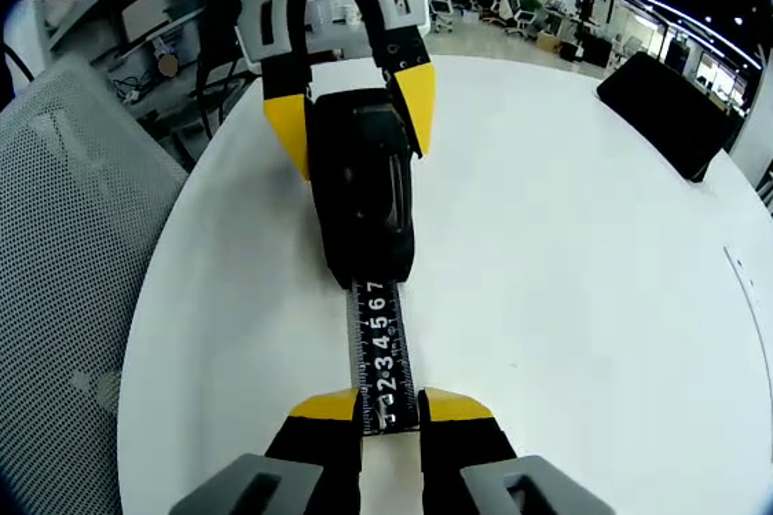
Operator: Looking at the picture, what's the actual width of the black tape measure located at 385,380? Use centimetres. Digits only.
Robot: 2.3
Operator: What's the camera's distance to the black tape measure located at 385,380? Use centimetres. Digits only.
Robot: 11.4
